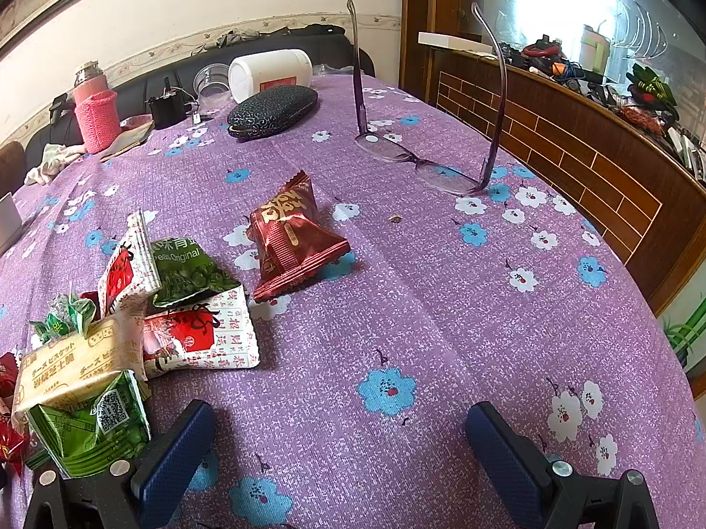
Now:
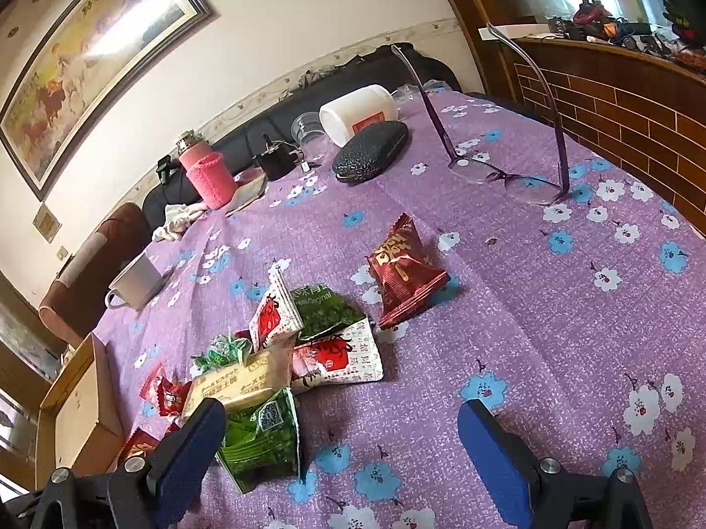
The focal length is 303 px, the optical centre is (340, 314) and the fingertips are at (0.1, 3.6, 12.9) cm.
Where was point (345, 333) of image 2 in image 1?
[212, 303]
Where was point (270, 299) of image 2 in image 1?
[124, 250]
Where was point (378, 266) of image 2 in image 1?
[263, 224]
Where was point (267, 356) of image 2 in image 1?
[111, 326]
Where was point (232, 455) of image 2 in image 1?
[74, 468]
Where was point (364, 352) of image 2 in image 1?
[234, 329]
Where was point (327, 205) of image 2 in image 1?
[210, 158]
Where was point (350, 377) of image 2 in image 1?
[216, 361]
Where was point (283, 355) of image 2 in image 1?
[131, 325]
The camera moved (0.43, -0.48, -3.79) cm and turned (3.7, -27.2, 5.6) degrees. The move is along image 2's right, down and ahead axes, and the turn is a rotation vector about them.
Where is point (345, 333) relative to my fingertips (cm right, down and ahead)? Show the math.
Same point in image 1: (212, 303)
Lens distortion: too large to triangulate
Depth ~ 17.6 cm
Right of the camera = (x - centre x) * depth / focal length = (345 - 340) * 17.6 / 303 = 0.3 cm
Down from the camera = (y - centre y) * depth / focal length = (333 - 314) * 17.6 / 303 = 1.1 cm
Offset = (right, down, depth) - fingertips = (0.3, 1.1, 17.6) - (0.1, 3.6, 12.9) = (0.2, -2.5, 4.7) cm
Between the fingers? no
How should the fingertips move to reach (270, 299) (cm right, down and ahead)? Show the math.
Same point in image 1: (124, 250)
Lens distortion: too large to triangulate
Depth ~ 18.2 cm
Right of the camera = (x - centre x) * depth / focal length = (270 - 340) * 18.2 / 303 = -4.2 cm
Down from the camera = (y - centre y) * depth / focal length = (299 - 314) * 18.2 / 303 = -0.9 cm
Offset = (right, down, depth) - fingertips = (-4.2, -0.9, 18.2) - (0.1, 3.6, 12.9) = (-4.3, -4.5, 5.3) cm
Between the fingers? no
